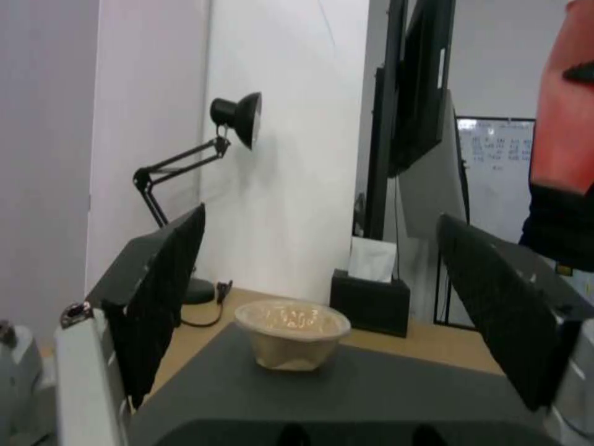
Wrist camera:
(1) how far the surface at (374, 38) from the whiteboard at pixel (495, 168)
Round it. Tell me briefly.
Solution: Estimated: 146 cm.
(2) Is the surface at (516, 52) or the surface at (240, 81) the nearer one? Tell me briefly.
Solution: Looks like the surface at (240, 81).
